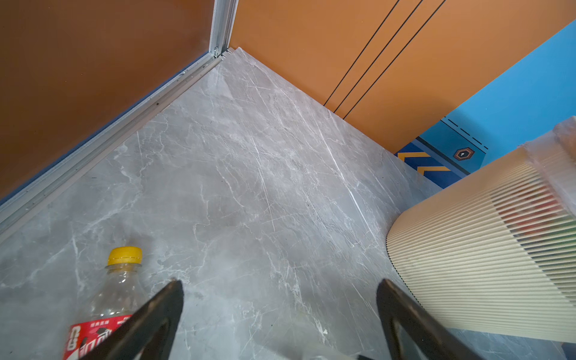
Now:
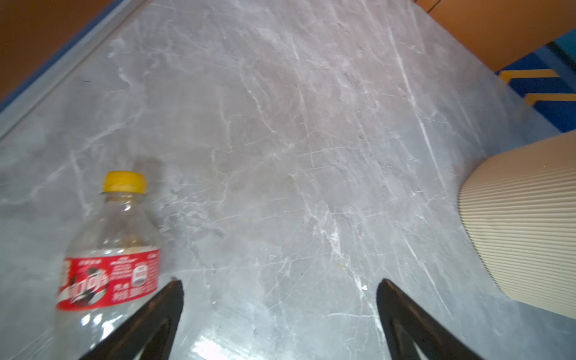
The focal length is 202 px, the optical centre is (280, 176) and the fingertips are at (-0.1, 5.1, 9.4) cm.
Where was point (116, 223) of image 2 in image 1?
[117, 291]
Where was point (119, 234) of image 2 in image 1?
[120, 300]
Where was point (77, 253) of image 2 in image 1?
[87, 318]
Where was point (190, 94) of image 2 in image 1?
[177, 182]
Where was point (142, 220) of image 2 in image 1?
[137, 287]
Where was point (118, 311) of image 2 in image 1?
out of view
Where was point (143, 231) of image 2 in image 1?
[139, 296]
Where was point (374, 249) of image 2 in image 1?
[329, 295]
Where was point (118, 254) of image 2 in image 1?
[123, 315]
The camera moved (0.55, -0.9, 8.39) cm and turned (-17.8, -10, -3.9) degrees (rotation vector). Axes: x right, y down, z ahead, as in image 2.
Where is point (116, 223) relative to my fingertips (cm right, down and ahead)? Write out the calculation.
Same point in image 1: (117, 291)
Lens distortion: small
Corrected for the turn = (117, 291) rotated by (17.8, 10, 3.9) degrees = (177, 203)
Disparity in x = 177 - 116 = 61 px
Pixels from centre = 177 - 280 = -103 px
Depth = (focal length × move right - pixels from centre × move ahead) / disparity = (202 × 0.55 - (-103) × 8.39) / 61 = (111.1 - (-864.17)) / 61 = 975.27 / 61 = 16.0 cm
Right of the camera ≈ -13.0 cm
Down from the camera ≈ 3.5 cm
From the fingertips = (right, down, depth) - fingertips = (-13.0, 3.5, 16.0) - (-0.1, 5.1, 9.4) = (-12.9, -1.6, 6.6) cm
Between the fingers? no
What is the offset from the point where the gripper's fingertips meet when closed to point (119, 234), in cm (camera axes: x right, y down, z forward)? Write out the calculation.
Same point in image 1: (120, 300)
Lens distortion: small
Corrected for the turn = (120, 300) rotated by (17.8, 10, 3.9) degrees = (180, 210)
Disparity in x = 180 - 119 = 61 px
Pixels from centre = 180 - 280 = -100 px
Depth = (focal length × move right - pixels from centre × move ahead) / disparity = (202 × 0.55 - (-100) × 8.39) / 61 = (111.1 - (-839)) / 61 = 950.1 / 61 = 15.6 cm
Right of the camera ≈ -12.5 cm
Down from the camera ≈ 4.2 cm
From the fingertips = (right, down, depth) - fingertips = (-12.5, 4.2, 15.6) - (-0.1, 5.1, 9.4) = (-12.4, -0.9, 6.2) cm
Between the fingers? no
